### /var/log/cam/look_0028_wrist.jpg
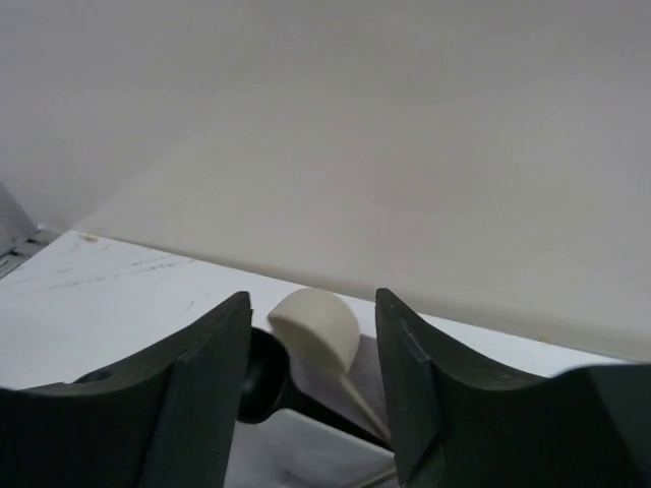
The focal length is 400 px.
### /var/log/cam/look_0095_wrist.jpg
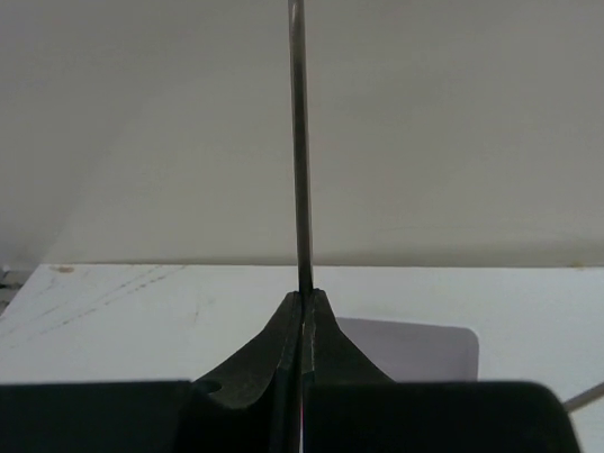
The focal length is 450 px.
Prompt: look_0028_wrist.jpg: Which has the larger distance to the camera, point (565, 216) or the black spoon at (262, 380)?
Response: Point (565, 216).

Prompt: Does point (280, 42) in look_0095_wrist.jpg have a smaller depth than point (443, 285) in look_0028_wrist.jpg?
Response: Yes.

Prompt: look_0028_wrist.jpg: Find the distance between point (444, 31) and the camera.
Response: 23.5 centimeters.

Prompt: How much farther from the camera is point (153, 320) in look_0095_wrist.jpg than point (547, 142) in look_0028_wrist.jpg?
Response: 21.7 centimeters.

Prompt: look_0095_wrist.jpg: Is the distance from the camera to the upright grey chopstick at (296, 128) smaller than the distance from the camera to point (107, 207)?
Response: Yes.

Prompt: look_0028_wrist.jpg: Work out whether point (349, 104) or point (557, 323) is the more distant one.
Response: Point (557, 323).

